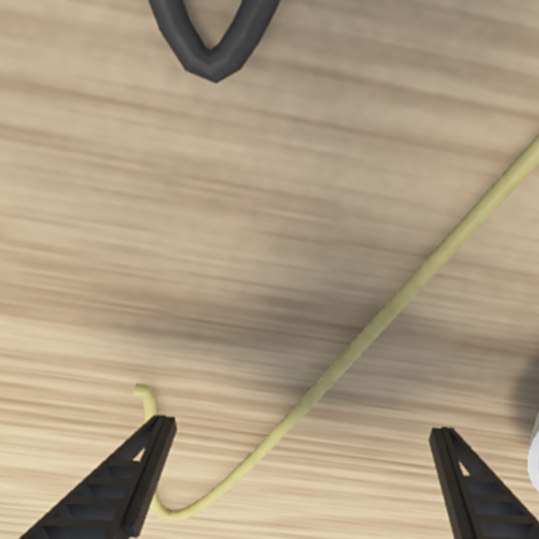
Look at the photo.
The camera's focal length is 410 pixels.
The up/down offset of the spot at (132, 112) from the tool axis, in the gripper's own frame, is 72 mm up.
From the wrist cam's viewpoint, getting the tool on the spot at (198, 497) means going down.
Along the camera's viewing axis, the spot at (132, 112) is 95 mm out.
The straight-line distance between the gripper tips and the spot at (528, 360) is 81 mm.
To line up with the spot at (132, 112), the gripper must shift left.
The spot at (198, 497) lies to the gripper's left.
